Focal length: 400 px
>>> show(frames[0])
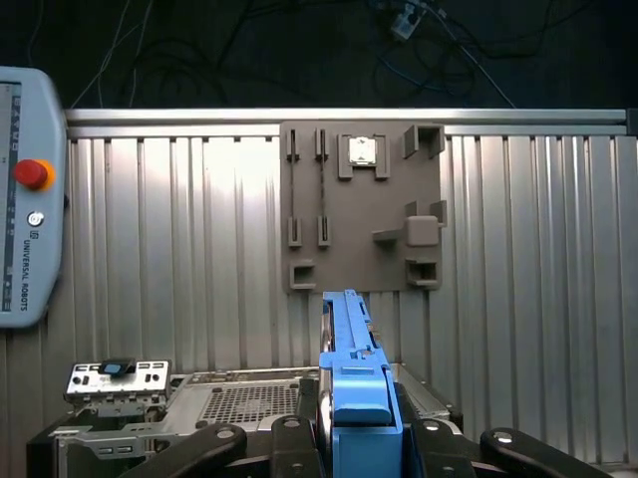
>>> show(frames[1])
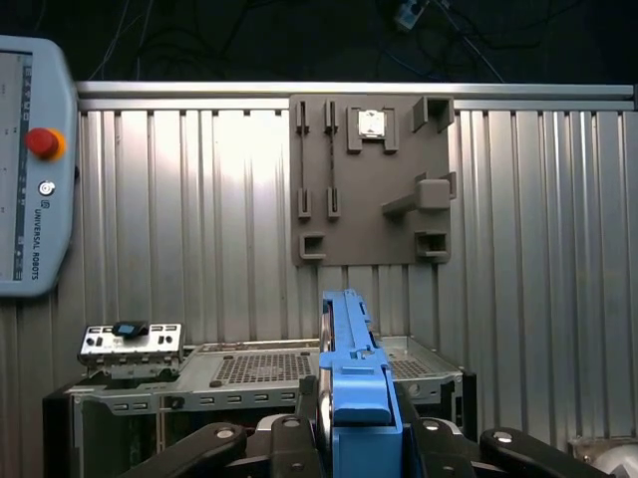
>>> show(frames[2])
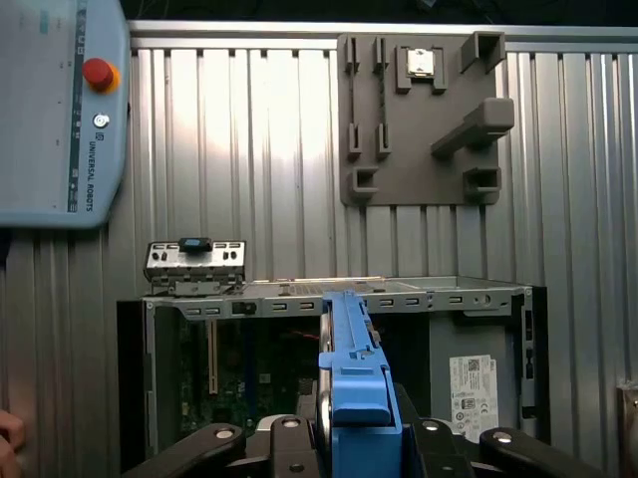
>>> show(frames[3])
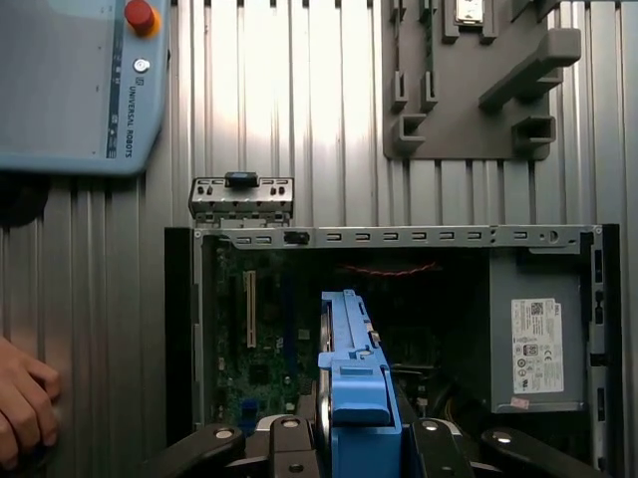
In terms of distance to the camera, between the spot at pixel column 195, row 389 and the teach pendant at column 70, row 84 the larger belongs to the teach pendant at column 70, row 84.
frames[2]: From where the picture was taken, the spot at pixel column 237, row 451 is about 10.3 cm away.
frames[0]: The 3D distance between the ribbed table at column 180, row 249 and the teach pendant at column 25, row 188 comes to 18.1 cm.
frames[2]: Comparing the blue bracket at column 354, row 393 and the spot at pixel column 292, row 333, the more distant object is the spot at pixel column 292, row 333.
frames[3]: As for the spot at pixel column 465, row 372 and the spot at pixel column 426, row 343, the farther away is the spot at pixel column 426, row 343.
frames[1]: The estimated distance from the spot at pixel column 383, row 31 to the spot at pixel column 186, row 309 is 124.1 cm.
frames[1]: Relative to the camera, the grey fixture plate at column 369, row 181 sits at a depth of 50.4 cm.
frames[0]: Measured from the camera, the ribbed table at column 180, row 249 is 49.3 cm away.
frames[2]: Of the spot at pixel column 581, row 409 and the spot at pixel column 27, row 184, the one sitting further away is the spot at pixel column 581, row 409.
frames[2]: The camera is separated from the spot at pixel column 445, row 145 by 46.6 cm.
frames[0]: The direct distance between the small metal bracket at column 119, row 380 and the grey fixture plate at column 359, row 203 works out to 32.6 cm.
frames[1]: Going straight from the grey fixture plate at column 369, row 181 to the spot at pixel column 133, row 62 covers 114.7 cm.
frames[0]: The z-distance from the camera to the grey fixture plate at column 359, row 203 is 50.3 cm.
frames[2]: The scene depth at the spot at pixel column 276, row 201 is 49.5 cm.
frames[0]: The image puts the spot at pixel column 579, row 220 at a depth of 53.6 cm.
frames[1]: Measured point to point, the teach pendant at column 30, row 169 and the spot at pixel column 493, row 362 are 61.6 cm apart.
